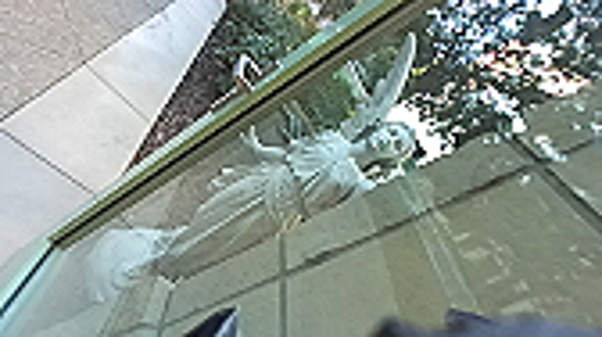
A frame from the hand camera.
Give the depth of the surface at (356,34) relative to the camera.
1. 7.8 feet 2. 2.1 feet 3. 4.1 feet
2
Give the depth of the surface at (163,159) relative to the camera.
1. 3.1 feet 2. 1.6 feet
1
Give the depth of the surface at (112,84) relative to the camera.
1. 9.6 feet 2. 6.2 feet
2
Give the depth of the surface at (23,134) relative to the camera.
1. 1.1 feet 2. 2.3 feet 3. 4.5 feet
3
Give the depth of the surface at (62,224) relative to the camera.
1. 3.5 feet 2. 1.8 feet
1
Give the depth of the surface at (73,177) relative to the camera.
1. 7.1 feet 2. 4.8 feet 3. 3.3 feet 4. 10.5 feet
2
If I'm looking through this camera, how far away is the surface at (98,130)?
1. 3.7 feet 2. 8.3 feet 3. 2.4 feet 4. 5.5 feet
4
